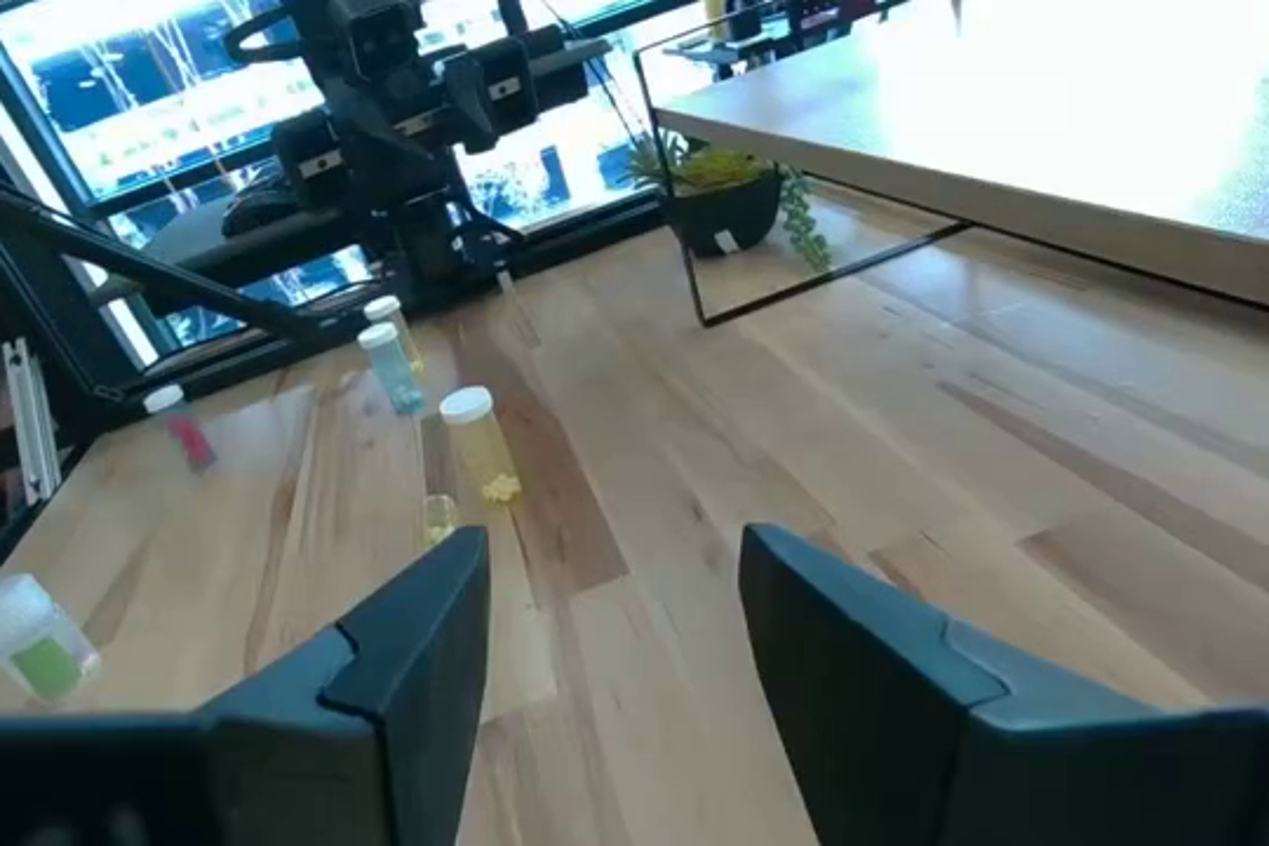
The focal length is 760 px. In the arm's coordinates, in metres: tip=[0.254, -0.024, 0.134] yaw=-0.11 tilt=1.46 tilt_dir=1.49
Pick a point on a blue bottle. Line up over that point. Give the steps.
Blue bottle: pixel (381, 337)
Spot straight below the gripper: below the picture
Error right in the picture ~ -0.161 m
Error up in the picture ~ 0.408 m
Picture right, in the arm's axes = (cos(yaw), sin(yaw)) = (cos(-0.11), sin(-0.11)) = (0.994, -0.110)
Picture up, in the arm's axes = (-sin(yaw), cos(yaw)) = (0.110, 0.994)
Move = error right * picture right + error up * picture up = -0.161 * (0.994, -0.110) + 0.408 * (0.110, 0.994) = (-0.115, 0.423) m
Goal = tip + move = (0.254, -0.024) + (-0.115, 0.423) = (0.139, 0.399) m
Distance to move = sqrt((-0.115)**2 + 0.423**2) = 0.438 m
Lined up already (within 0.02 m)? 0.438 >= 0.02, so no
